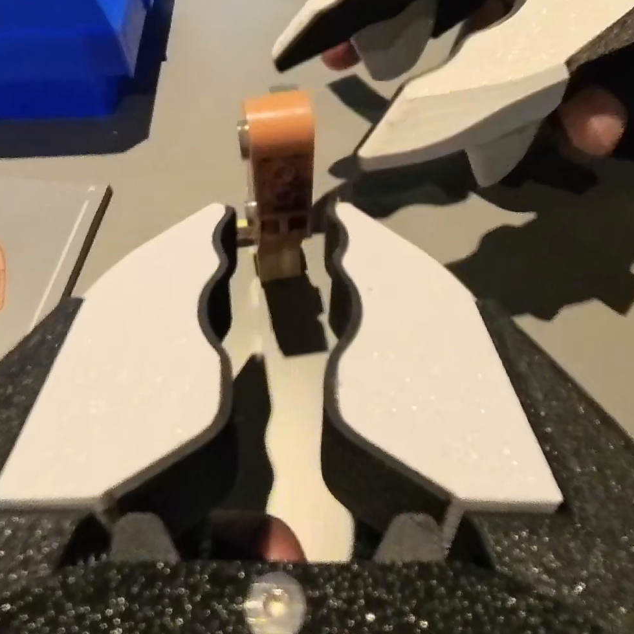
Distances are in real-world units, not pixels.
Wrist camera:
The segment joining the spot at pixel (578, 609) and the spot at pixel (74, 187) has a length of twenty-three centimetres.
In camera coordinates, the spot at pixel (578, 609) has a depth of six centimetres.
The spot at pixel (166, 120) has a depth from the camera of twenty-five centimetres.
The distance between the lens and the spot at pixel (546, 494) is seven centimetres.
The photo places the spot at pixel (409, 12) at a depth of eighteen centimetres.
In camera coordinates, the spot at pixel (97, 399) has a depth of seven centimetres.
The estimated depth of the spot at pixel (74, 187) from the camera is twenty-two centimetres.
